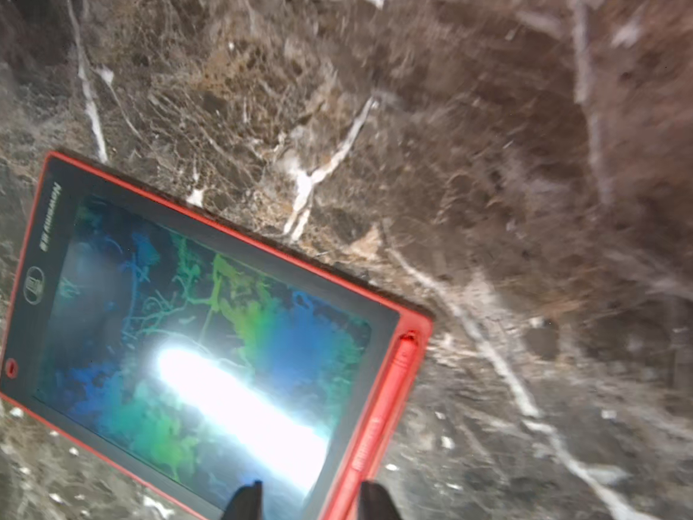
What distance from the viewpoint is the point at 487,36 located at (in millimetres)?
180

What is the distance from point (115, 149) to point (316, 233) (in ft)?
0.398

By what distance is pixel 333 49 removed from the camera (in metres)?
0.190

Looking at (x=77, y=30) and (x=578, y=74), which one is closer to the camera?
(x=578, y=74)

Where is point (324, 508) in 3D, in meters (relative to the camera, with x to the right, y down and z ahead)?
(-0.012, 0.115, 0.193)

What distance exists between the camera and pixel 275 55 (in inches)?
7.63

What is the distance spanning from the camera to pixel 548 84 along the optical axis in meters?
0.177

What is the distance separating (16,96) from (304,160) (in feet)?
0.590

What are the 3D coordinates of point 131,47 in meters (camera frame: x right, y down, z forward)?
(-0.115, -0.105, 0.205)

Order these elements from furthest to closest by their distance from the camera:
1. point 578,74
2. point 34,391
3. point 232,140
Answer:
1. point 34,391
2. point 232,140
3. point 578,74

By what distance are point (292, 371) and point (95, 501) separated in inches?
6.06

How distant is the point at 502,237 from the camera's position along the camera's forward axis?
0.182 m

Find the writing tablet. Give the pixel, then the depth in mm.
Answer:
[205,305], 200 mm

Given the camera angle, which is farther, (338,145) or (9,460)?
(9,460)

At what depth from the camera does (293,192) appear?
0.196 meters

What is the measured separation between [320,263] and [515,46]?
0.393 ft

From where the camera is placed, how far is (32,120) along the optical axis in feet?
0.713

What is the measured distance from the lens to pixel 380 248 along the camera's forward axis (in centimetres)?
19.0
